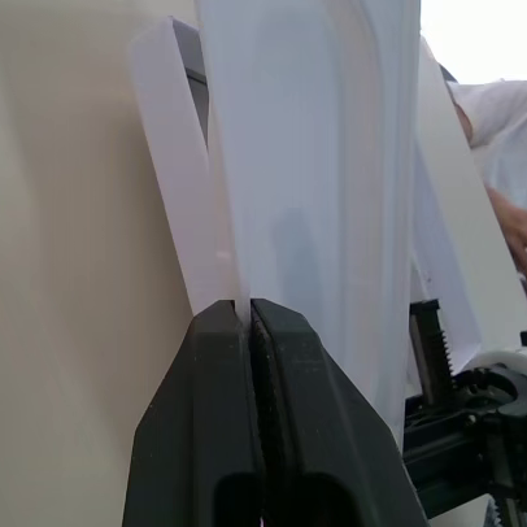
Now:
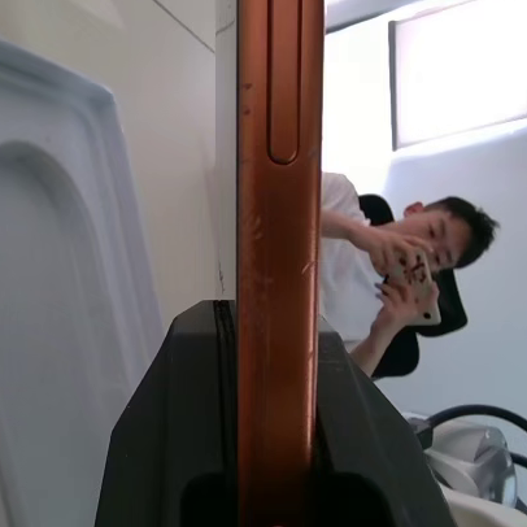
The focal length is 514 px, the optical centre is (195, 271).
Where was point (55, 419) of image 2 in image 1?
hidden
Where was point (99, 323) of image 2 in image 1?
hidden
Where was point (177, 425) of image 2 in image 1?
on the gripper
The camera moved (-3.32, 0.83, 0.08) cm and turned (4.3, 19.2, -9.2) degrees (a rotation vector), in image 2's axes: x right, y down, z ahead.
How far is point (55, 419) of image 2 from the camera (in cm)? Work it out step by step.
In image 1: hidden, so can't triangulate
Depth ≈ 15.8 cm
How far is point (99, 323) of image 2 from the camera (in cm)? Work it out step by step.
In image 1: hidden, so can't triangulate
Depth ≈ 19.3 cm
